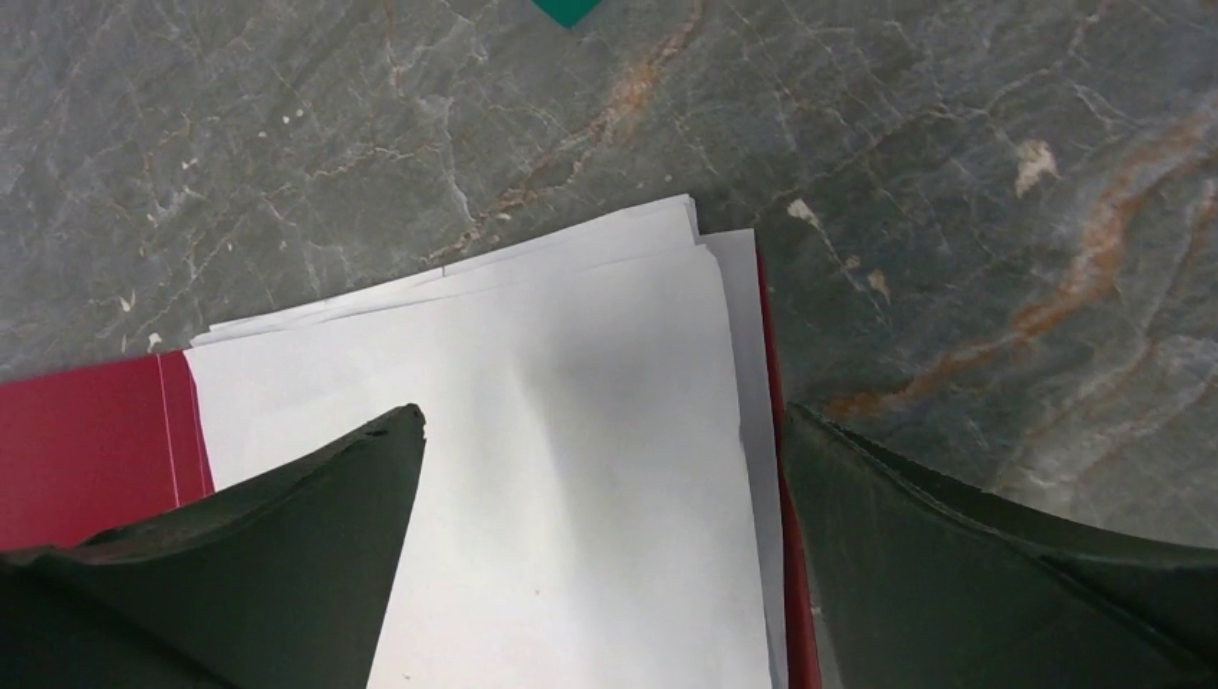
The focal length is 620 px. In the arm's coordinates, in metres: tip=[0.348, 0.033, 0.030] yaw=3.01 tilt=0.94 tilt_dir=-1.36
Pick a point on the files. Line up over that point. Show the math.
Files: pixel (573, 431)
Where the gripper would land: (636, 408)
Gap right in the image: about -0.019 m
Gap up in the image: about -0.008 m
Image right, in the arm's axes = (cos(yaw), sin(yaw)) = (cos(3.01), sin(3.01)) = (-0.991, 0.131)
Image up, in the arm's axes = (-sin(yaw), cos(yaw)) = (-0.131, -0.991)
Move = gap right * image right + gap up * image up = -0.019 * (-0.991, 0.131) + (-0.008) * (-0.131, -0.991) = (0.020, 0.005) m
New position = tip + move = (0.348, 0.033) + (0.020, 0.005) = (0.368, 0.038) m
Distance to move = sqrt(0.020^2 + 0.005^2) = 0.021 m
Lined up already (within 0.02 m)? 0.021 >= 0.02, so no
